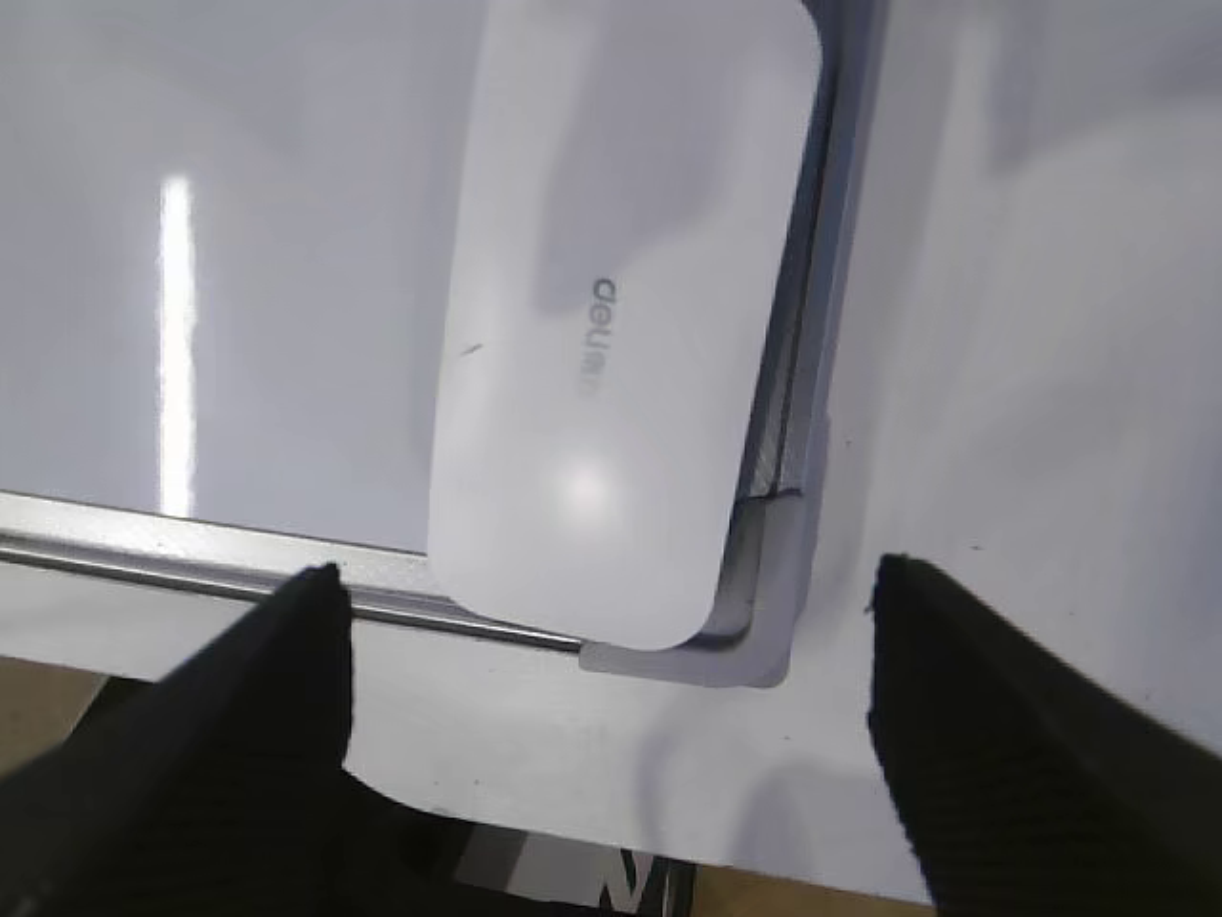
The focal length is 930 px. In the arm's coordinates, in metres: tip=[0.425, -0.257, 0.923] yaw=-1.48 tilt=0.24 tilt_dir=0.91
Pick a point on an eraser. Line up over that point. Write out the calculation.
Eraser: at (621, 314)
Where the gripper would land: (658, 472)
Gap right in the picture ≈ -0.007 m
Gap up in the picture ≈ 0.031 m
Picture right, in the arm's axes = (cos(yaw), sin(yaw)) = (cos(-1.48), sin(-1.48)) = (0.091, -0.996)
Picture up, in the arm's axes = (-sin(yaw), cos(yaw)) = (0.996, 0.091)
Move = gap right × picture right + gap up × picture up = -0.007 × (0.091, -0.996) + 0.031 × (0.996, 0.091) = (0.030, 0.010) m
Target = tip + move = (0.425, -0.257) + (0.030, 0.010) = (0.455, -0.247) m
Distance to move = √(0.030² + 0.010²) = 0.032 m
Already lined up (within 0.02 m)? 0.032 ≥ 0.02, so no
